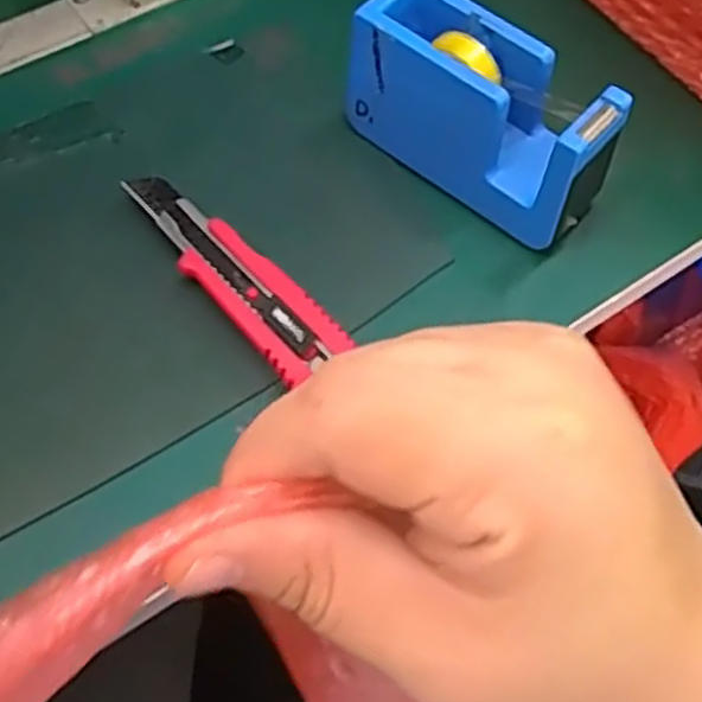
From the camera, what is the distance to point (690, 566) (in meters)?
0.167

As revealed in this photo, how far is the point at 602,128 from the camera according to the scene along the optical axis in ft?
1.207

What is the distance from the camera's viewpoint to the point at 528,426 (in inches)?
5.94

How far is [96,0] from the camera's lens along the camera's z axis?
50.6 centimetres

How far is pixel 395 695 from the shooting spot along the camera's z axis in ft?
0.707

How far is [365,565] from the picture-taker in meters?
0.165

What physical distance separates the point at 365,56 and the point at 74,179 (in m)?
0.161

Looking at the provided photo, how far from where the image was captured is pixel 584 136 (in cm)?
36.5

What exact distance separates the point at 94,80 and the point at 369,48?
172 millimetres

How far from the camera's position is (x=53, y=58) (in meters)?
0.489

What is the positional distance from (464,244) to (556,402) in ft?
0.929

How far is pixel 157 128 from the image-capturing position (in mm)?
458

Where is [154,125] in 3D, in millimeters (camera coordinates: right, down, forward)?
(-104, -122, 459)

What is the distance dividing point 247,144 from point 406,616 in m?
0.334

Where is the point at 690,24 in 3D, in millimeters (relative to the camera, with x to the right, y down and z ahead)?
(181, -175, 447)

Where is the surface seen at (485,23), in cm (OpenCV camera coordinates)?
(6.3, -15.4, 39.4)
